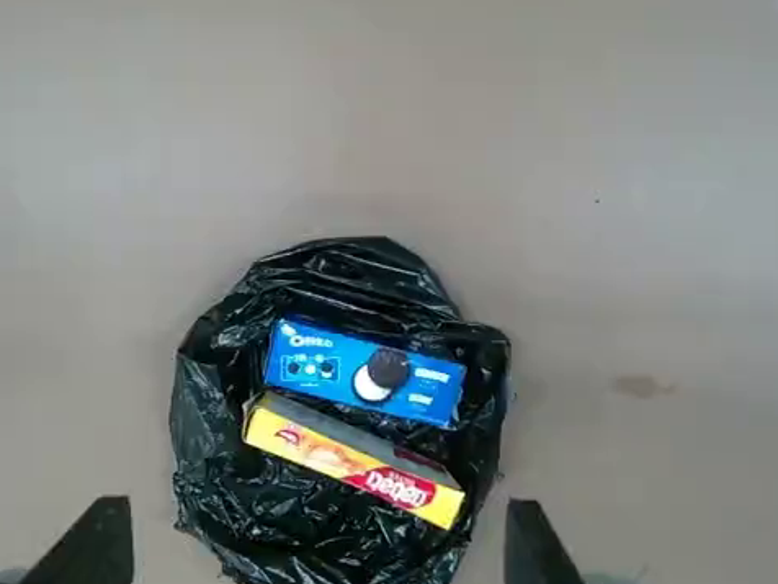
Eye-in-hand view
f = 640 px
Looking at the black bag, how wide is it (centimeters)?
Approximately 33.3cm.
